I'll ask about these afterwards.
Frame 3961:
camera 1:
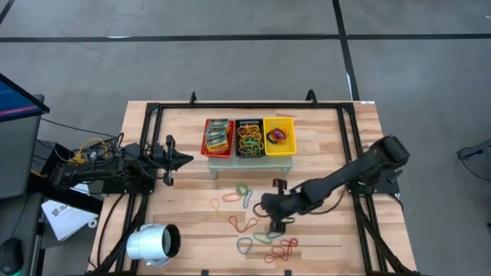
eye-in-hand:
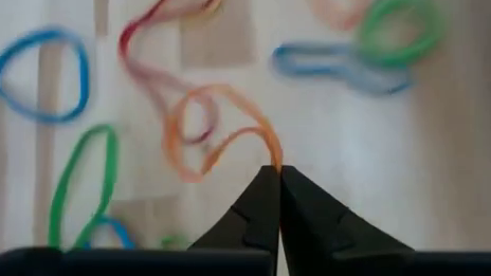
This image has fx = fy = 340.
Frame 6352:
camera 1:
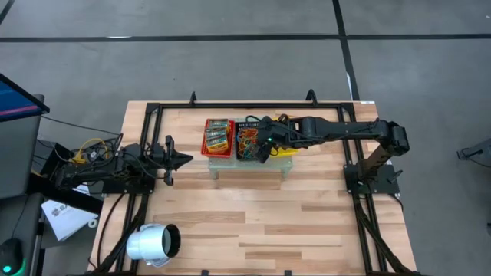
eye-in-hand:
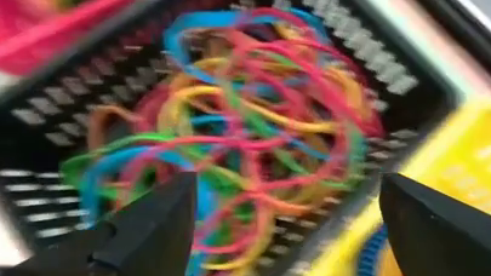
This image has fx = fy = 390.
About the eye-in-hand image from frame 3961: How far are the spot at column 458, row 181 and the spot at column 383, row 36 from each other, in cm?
9.6

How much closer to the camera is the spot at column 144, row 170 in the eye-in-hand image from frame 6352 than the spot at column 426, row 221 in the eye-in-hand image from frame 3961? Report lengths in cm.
2.8

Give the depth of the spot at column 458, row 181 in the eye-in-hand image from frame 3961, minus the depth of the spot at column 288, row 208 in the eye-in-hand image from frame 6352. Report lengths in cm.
3.9

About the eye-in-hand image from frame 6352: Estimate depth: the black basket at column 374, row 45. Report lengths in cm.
17.2

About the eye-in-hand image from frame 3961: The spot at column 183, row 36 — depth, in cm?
21.1

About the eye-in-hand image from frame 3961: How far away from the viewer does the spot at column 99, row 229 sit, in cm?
19.3

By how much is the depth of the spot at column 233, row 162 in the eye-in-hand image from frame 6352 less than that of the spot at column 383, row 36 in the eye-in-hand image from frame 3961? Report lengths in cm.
4.8

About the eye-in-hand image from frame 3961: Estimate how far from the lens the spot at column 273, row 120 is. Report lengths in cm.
20.2

